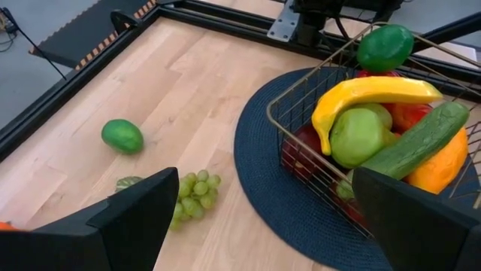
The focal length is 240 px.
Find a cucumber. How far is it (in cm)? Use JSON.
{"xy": [423, 140], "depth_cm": 25.2}
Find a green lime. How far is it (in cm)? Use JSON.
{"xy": [122, 138], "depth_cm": 36.0}
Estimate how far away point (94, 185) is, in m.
0.359
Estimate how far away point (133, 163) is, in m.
0.380
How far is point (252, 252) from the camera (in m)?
0.313
